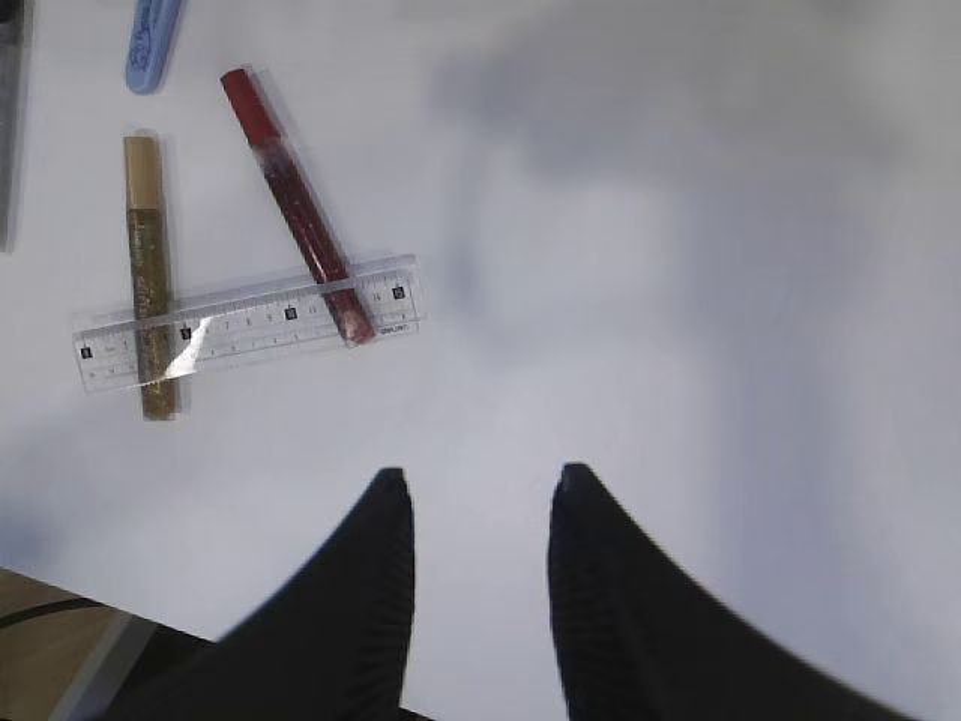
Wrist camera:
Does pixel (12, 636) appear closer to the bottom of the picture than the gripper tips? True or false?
true

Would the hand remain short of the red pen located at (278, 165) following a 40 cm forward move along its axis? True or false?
false

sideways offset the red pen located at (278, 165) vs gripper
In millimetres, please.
left by 82 mm

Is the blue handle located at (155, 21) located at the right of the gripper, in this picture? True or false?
false

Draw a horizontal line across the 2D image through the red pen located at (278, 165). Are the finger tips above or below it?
below

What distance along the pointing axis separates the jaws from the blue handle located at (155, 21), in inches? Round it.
10 in

